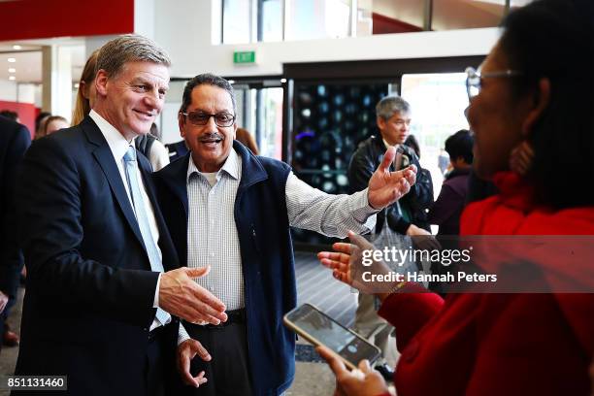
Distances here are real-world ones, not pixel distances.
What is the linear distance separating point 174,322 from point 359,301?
2473 millimetres

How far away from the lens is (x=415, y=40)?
7246 mm

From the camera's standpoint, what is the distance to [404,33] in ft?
24.1

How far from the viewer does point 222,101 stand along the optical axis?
190 centimetres

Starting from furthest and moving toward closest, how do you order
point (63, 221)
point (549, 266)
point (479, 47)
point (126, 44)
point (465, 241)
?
point (479, 47)
point (126, 44)
point (63, 221)
point (465, 241)
point (549, 266)

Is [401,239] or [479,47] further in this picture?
[479,47]

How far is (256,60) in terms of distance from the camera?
8047 millimetres

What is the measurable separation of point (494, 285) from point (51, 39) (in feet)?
31.6

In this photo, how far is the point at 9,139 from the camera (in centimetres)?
233

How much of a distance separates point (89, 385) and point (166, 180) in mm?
723

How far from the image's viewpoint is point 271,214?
1830 mm

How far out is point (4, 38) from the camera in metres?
9.09

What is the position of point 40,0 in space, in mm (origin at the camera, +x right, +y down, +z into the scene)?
(-4322, -3325, 8672)

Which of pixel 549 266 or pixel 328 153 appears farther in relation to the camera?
pixel 328 153

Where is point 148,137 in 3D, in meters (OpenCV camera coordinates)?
(-0.81, -0.33, 2.83)

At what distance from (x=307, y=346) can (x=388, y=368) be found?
2.54 feet

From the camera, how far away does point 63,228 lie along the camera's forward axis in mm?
1343

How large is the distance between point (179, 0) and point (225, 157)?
7.53 metres

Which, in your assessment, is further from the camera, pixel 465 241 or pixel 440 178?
pixel 440 178

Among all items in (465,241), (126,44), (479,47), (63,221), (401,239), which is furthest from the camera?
(479,47)

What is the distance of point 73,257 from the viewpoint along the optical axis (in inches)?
52.9

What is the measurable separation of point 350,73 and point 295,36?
4.01ft

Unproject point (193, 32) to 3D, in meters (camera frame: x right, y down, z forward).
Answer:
(-1.69, -2.71, 8.45)
